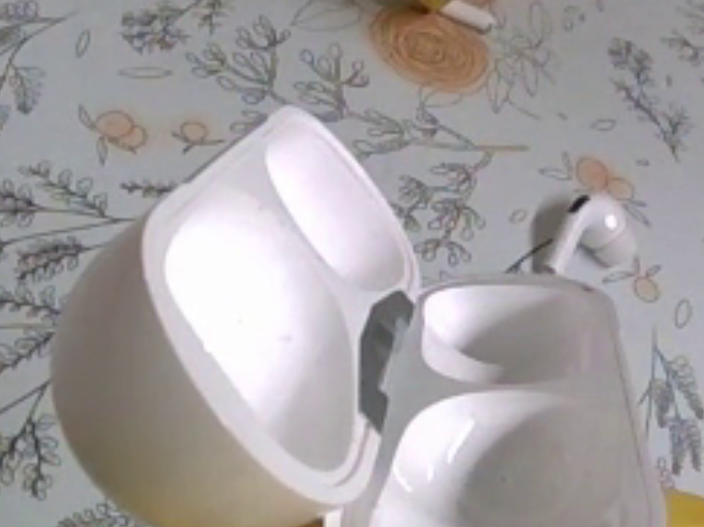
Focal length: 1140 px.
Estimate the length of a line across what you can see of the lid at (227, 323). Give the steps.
Physical size ≈ 2.1 cm
Edges: (144, 219), (360, 490)
Size in pixels = sqrt((360 - 144)^2 + (490 - 219)^2) = 347 px
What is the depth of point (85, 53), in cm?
30.5
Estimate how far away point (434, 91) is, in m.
0.347
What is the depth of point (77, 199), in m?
0.273
